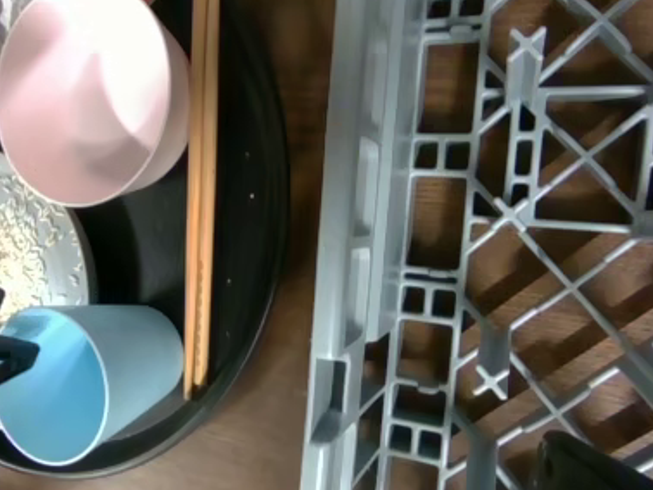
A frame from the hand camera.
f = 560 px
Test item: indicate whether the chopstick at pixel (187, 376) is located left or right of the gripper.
That's left.
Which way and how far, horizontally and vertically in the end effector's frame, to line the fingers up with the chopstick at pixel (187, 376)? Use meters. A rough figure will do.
Move 0.04 meters left and 0.13 meters down.
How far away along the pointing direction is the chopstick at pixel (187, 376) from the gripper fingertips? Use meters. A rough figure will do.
Roughly 0.19 meters.
